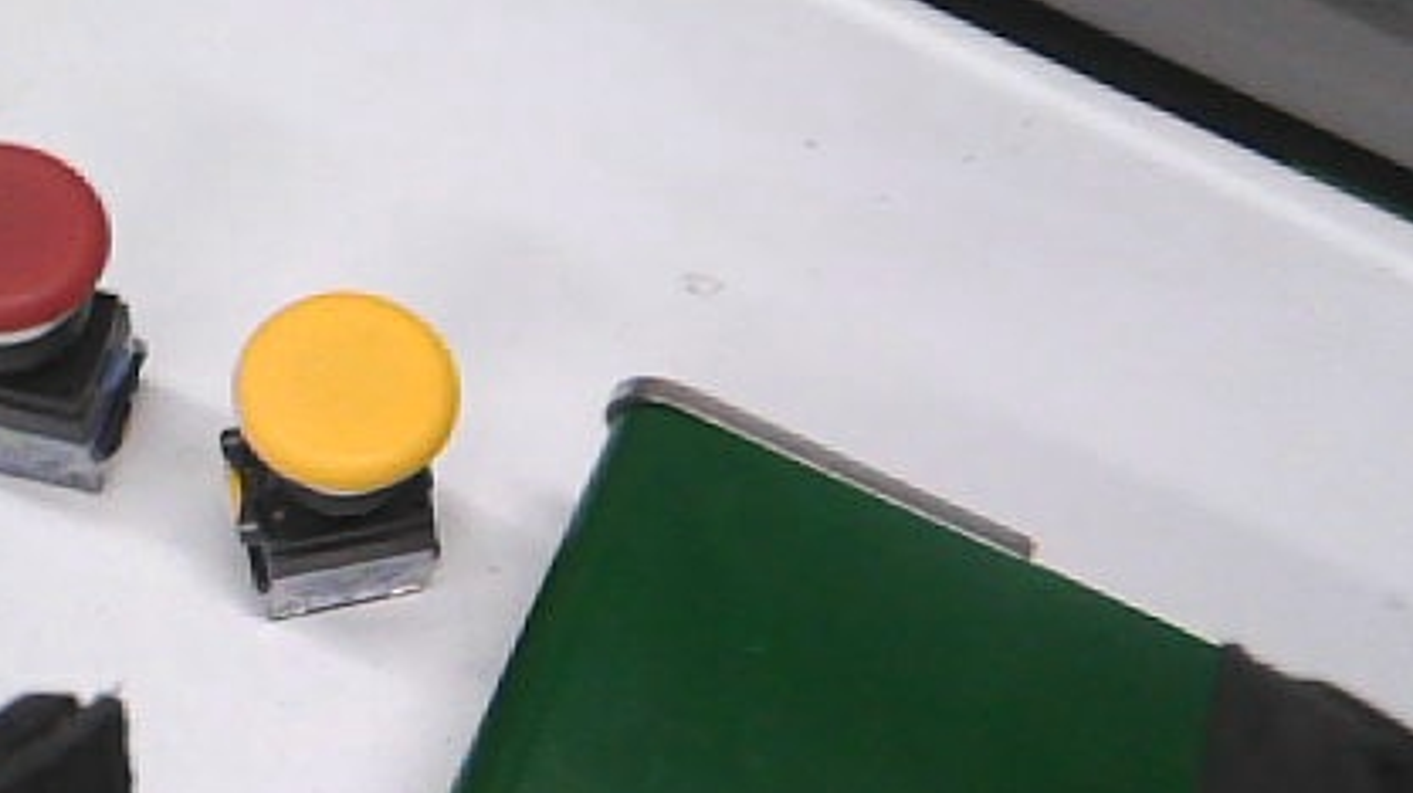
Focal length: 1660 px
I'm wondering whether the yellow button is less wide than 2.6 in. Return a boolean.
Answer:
True
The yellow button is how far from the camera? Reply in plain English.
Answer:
About 11.1 in from the camera.
